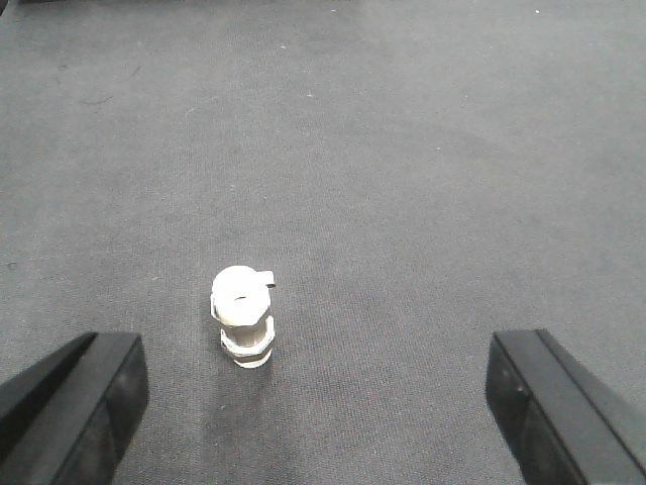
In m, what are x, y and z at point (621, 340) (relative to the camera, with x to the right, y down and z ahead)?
(0.258, 0.100, 0.419)

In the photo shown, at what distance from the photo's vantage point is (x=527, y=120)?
0.612 meters

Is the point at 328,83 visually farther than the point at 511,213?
Yes

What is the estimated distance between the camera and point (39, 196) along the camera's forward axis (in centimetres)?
51.7

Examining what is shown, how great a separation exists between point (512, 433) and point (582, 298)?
0.407 m

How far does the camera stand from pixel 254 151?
1.860 feet

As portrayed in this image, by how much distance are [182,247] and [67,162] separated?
18.6cm

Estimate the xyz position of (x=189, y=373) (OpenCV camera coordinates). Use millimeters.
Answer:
(-96, 121, 395)

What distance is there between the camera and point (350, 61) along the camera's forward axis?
69.0 cm

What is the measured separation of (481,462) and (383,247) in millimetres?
198

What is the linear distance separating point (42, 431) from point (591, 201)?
1.837 feet

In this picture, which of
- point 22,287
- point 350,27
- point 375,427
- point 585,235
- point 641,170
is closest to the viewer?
point 375,427

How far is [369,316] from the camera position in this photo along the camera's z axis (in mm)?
428

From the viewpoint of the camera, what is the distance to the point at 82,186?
0.527m

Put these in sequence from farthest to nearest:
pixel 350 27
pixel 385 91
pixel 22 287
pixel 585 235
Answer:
pixel 350 27 → pixel 385 91 → pixel 585 235 → pixel 22 287

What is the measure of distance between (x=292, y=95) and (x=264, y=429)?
1.358 ft

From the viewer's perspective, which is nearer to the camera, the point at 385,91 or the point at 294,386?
the point at 294,386

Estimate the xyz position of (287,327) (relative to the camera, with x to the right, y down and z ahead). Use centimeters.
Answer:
(-2.1, 9.1, 42.1)

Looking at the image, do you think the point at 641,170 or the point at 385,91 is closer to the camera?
the point at 641,170

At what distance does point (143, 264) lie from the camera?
1.517 feet

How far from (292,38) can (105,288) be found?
0.454 meters

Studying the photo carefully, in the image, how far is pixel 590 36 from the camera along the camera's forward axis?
739 mm

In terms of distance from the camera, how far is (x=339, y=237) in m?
0.485
